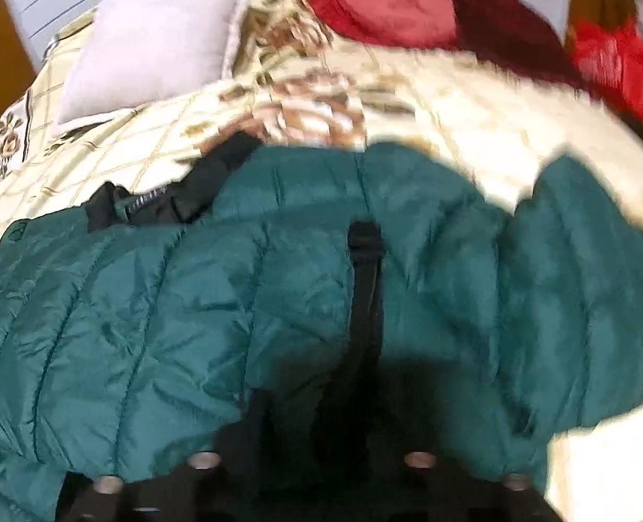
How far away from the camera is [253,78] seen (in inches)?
17.41

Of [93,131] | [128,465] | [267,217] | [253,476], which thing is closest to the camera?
[253,476]

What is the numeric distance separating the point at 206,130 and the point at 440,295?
33.9cm

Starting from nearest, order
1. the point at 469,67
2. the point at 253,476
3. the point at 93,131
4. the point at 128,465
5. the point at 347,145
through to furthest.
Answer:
the point at 253,476 → the point at 128,465 → the point at 347,145 → the point at 93,131 → the point at 469,67

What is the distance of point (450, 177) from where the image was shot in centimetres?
20.0

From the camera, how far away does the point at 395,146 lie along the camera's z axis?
22.0cm

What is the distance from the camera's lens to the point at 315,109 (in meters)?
0.36

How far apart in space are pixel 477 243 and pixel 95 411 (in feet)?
0.65

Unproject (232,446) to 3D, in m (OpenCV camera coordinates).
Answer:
(-0.025, 0.051, 0.078)

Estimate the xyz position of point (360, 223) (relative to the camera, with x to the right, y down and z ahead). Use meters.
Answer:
(0.020, -0.020, 0.167)

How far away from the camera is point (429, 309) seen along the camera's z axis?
0.14 meters

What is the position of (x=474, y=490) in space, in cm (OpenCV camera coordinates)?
(3.9, 5.4, 5.8)

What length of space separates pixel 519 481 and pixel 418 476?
1.14 inches

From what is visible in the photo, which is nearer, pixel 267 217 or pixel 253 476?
pixel 253 476

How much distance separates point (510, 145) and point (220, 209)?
0.989 ft

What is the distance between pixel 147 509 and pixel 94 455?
0.09m

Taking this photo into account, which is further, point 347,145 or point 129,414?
point 347,145

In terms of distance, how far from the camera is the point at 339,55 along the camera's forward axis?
645 mm

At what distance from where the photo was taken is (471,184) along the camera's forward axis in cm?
20.5

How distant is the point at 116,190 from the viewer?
252 mm

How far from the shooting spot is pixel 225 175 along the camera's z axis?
22.7 centimetres

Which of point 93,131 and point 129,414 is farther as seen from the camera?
point 93,131

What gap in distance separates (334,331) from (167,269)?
0.09 meters
